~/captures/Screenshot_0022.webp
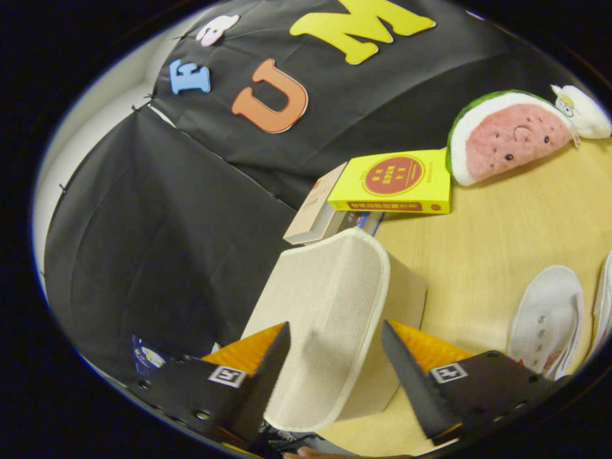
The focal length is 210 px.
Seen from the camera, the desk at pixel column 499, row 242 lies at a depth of 19.5 cm.
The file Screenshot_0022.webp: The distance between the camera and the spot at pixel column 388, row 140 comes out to 58.4 cm.
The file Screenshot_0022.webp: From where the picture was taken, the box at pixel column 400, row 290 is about 20.2 cm away.
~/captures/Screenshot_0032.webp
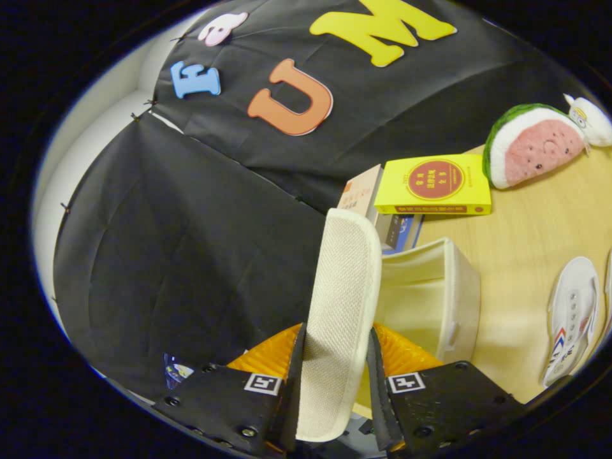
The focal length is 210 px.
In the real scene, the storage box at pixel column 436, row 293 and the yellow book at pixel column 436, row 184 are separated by 27.1 cm, point to point.
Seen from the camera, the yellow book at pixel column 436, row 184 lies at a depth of 38.2 cm.
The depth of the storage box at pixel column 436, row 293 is 31.5 cm.
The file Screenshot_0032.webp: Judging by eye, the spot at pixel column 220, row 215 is 94.9 cm from the camera.
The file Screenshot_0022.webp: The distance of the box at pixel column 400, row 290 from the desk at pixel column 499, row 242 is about 18.0 cm.
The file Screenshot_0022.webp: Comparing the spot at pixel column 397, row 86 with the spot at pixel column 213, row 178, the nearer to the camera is the spot at pixel column 397, row 86.
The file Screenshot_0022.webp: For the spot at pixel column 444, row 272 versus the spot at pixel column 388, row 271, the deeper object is the spot at pixel column 444, row 272.
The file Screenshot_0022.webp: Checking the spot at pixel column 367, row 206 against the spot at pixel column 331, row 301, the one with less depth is the spot at pixel column 331, row 301.
